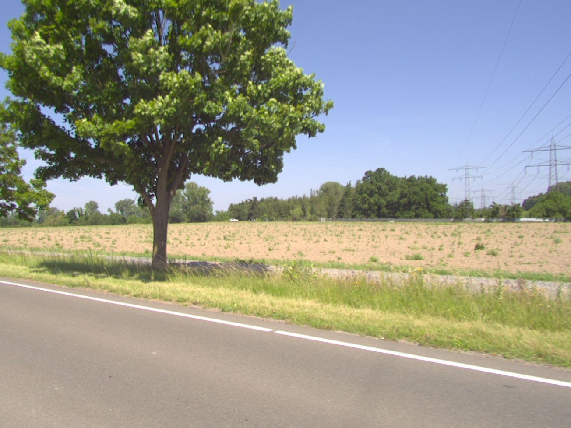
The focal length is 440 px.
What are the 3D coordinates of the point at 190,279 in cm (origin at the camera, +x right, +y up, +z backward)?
(-236, -158, -1060)

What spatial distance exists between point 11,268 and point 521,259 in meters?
21.9

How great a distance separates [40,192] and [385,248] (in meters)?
22.7

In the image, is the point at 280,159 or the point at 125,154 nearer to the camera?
the point at 125,154

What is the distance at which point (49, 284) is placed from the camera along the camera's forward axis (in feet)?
36.3

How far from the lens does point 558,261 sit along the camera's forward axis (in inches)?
817

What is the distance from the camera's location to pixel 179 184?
15745mm

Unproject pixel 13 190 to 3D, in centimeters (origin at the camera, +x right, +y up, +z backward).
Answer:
(-1715, 147, -2569)

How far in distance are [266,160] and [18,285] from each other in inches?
324

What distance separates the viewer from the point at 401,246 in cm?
3312

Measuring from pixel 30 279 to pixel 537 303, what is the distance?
12.3 m

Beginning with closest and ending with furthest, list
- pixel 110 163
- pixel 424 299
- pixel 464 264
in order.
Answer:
pixel 424 299 → pixel 110 163 → pixel 464 264

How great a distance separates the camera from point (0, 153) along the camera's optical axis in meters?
21.5

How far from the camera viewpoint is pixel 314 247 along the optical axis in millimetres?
34117

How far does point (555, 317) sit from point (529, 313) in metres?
0.31

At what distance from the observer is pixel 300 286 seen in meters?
11.0

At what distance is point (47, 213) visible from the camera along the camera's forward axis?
23.8 meters

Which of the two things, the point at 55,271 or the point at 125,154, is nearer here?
the point at 125,154

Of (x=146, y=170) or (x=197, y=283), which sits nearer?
(x=197, y=283)

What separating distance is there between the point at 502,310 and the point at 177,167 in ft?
33.0

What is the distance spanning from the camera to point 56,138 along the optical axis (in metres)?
12.0

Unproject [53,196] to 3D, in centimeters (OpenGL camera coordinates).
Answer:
(-1449, 108, -2576)

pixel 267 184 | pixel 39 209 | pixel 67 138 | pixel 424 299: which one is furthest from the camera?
pixel 39 209
